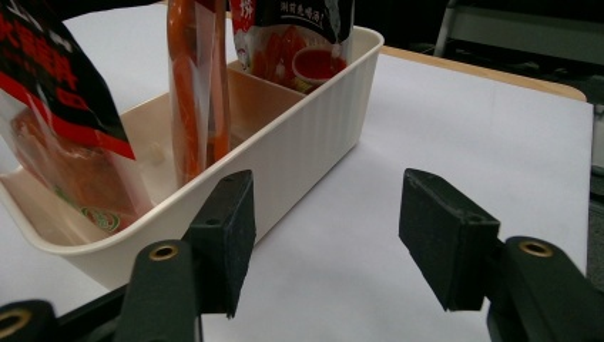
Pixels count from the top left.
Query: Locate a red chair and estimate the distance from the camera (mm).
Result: Not in frame
Query: Depth reading at the ribbed plastic tub seen at x=314, y=134?
Result: 191 mm
Query: Which is the closer of the two, pixel x=506, y=131 or pixel x=191, y=121?
Result: Pixel x=191, y=121
